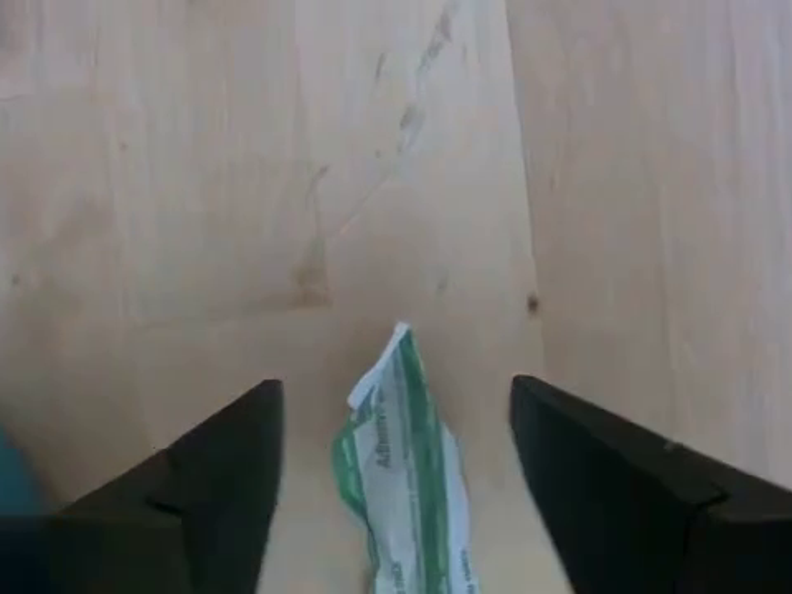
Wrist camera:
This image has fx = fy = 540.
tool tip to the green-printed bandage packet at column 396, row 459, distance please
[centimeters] approximately 1.8 centimeters
